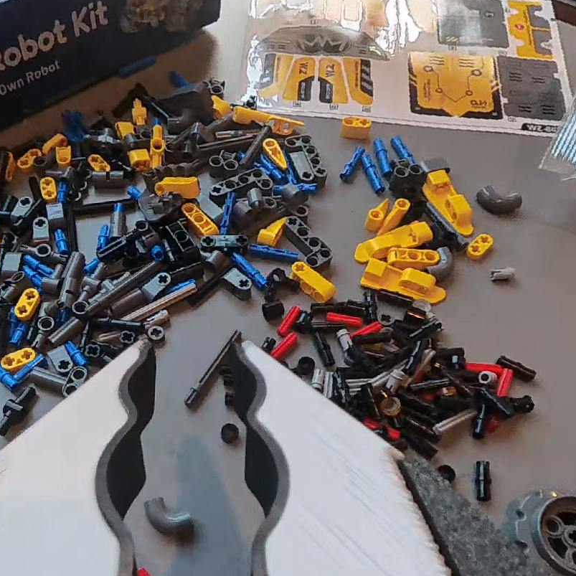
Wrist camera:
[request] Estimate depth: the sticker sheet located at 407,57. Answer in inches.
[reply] 15.8
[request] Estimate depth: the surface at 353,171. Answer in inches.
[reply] 13.1
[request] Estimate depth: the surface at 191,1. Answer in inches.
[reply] 14.6
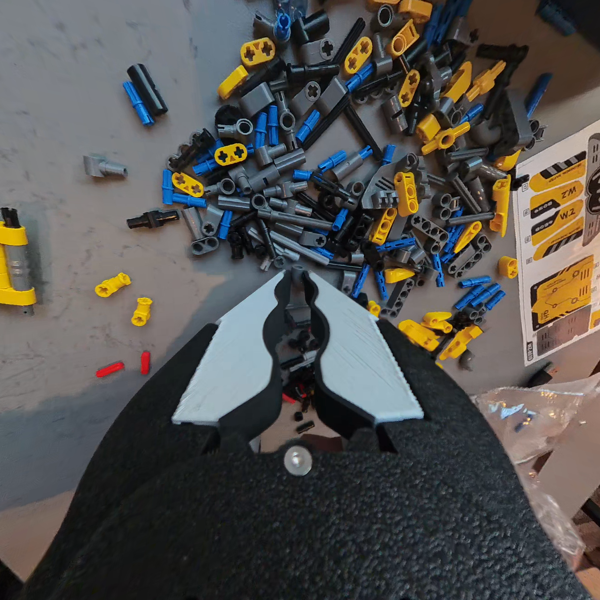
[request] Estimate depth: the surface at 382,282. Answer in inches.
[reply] 6.7
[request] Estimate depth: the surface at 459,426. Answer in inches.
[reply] 2.4
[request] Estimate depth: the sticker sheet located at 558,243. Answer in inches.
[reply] 7.4
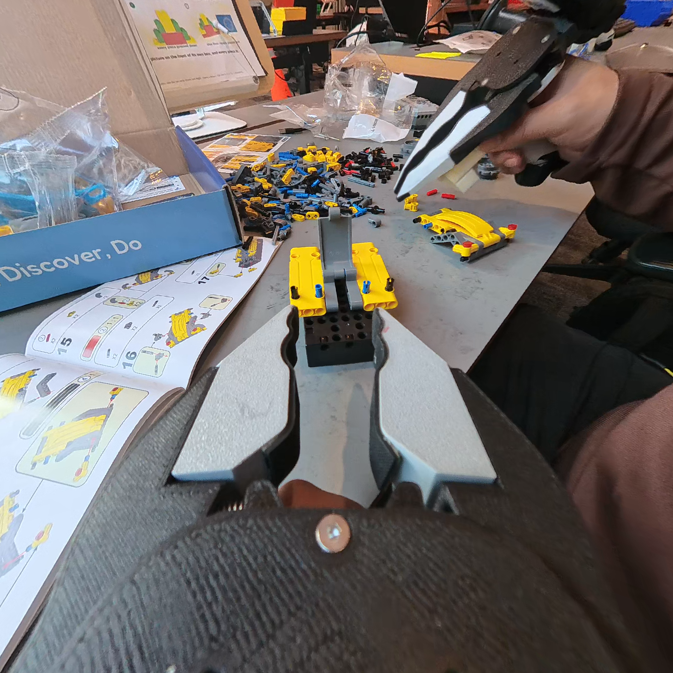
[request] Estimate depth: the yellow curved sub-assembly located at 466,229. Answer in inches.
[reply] 10.8
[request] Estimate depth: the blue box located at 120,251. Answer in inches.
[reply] 9.3
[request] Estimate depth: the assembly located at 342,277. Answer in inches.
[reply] 7.9
